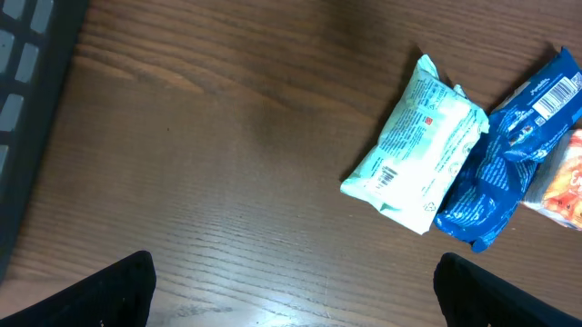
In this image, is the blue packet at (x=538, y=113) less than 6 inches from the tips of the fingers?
no
